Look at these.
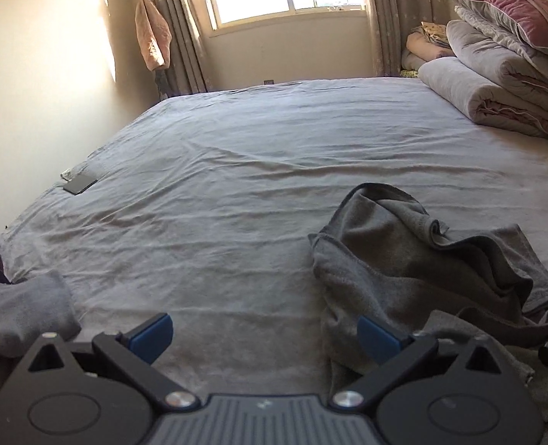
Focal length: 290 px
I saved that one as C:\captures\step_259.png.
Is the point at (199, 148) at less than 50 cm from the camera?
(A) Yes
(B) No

B

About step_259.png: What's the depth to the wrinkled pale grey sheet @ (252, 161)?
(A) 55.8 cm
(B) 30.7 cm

A

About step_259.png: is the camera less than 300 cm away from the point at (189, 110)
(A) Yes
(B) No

A

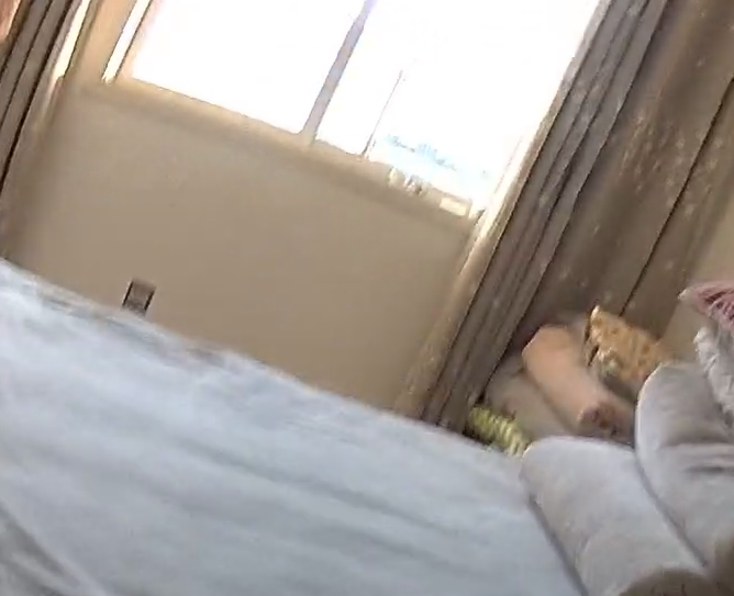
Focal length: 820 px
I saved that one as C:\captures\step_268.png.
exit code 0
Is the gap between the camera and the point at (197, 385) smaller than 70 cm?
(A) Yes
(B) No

B

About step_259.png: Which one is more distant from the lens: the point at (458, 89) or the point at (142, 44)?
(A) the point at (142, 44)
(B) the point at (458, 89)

A

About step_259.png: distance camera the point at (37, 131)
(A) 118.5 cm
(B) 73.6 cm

A

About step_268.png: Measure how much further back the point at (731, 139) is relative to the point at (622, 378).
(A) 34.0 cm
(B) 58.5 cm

B

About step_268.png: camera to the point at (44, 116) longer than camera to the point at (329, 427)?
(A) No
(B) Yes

B

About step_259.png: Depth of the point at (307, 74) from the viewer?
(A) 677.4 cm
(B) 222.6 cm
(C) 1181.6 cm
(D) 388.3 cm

B

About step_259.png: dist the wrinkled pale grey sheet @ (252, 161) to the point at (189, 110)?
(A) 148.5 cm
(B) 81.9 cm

B

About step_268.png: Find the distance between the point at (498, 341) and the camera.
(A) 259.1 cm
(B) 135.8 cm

A

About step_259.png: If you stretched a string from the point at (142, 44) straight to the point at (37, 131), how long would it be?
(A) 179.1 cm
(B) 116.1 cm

B

